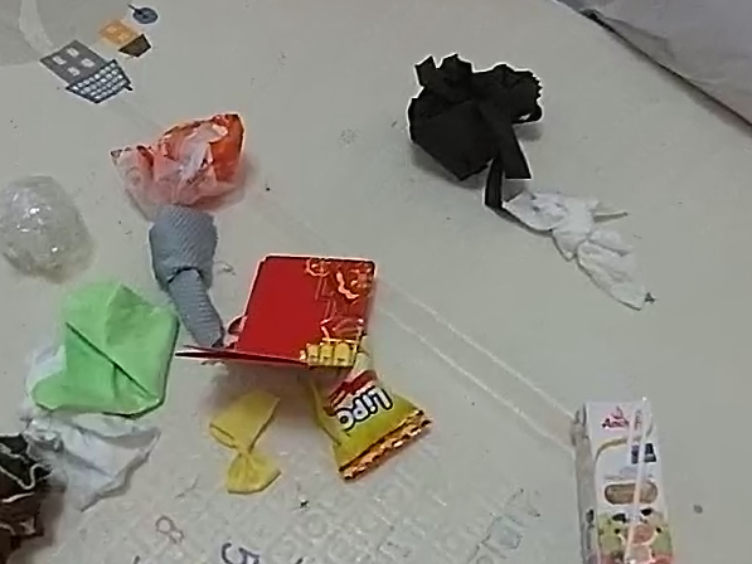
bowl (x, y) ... not in view
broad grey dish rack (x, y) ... not visible
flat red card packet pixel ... (306, 309)
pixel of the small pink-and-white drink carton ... (624, 497)
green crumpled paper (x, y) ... (110, 349)
